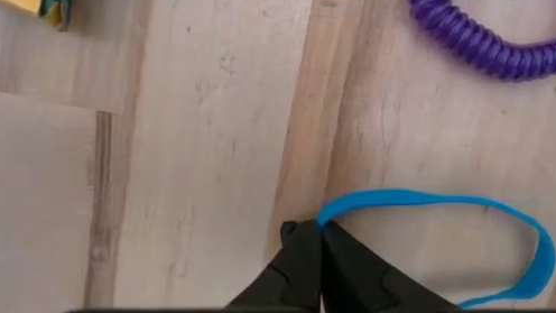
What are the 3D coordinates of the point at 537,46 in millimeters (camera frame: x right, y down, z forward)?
(67, -28, 93)

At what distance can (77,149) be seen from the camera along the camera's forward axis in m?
0.106

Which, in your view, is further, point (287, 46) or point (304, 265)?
point (287, 46)

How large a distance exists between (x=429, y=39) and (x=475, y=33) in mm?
11

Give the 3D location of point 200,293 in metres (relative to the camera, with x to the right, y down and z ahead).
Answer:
(-0.024, 0.043, 0.112)

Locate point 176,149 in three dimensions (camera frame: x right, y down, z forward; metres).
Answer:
(-0.029, -0.002, 0.105)

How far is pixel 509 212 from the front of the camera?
10.1 cm

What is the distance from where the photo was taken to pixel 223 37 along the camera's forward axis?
99 millimetres

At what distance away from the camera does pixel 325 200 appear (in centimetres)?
10.5

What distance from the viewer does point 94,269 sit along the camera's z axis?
11.2cm

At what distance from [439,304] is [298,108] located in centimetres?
6.1

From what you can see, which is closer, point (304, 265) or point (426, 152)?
point (304, 265)

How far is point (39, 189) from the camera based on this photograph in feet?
0.355

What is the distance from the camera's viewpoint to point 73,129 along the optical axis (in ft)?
0.345

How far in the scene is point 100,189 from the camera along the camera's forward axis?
10.8 centimetres

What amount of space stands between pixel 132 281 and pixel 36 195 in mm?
38

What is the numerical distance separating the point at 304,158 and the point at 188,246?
0.044 metres

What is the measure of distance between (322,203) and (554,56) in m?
0.071

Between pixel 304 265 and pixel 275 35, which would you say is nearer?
pixel 304 265

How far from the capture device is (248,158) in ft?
0.342

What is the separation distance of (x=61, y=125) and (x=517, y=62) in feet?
0.408
